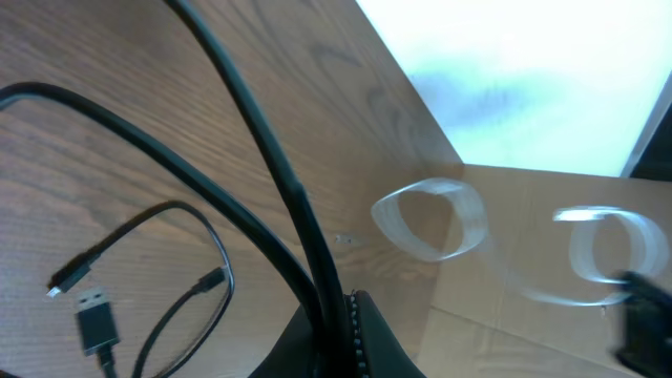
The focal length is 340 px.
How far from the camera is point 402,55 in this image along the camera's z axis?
54.6 cm

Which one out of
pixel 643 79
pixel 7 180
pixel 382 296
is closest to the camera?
pixel 7 180

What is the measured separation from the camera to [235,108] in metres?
0.32

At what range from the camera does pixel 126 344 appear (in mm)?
273

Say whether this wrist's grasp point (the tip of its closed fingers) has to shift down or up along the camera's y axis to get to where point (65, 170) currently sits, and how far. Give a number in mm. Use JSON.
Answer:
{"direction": "up", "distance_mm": 46}

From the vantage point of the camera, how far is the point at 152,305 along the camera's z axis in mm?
286

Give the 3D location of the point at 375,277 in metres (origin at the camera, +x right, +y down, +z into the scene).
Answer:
(0.067, 0.161, 0.624)

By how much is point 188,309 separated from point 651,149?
814 millimetres

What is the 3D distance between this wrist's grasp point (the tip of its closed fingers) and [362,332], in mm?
28

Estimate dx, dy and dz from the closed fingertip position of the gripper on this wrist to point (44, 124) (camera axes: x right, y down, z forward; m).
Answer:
(-0.183, -0.074, 0.115)

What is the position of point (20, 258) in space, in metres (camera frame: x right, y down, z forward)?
(-0.199, 0.043, 0.211)

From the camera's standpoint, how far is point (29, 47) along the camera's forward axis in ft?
0.66

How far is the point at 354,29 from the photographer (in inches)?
18.09

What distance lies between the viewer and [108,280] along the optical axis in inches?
10.03

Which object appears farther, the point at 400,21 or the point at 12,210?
the point at 400,21

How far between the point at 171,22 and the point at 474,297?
0.88m

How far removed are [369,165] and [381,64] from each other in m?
0.16

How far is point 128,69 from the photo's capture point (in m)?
0.24

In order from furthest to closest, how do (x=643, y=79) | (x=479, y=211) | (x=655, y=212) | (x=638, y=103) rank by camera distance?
(x=479, y=211) → (x=655, y=212) → (x=638, y=103) → (x=643, y=79)

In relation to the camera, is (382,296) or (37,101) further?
(382,296)

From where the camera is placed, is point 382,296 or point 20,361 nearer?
point 20,361

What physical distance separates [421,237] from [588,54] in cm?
47.5

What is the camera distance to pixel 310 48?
39.5cm

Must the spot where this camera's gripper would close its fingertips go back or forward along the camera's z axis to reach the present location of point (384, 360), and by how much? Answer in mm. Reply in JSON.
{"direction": "back", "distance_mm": 37}

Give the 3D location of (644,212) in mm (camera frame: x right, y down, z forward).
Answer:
(662, 50, 731)

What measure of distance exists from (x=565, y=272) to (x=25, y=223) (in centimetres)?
93.1

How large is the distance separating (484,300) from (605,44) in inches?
25.21
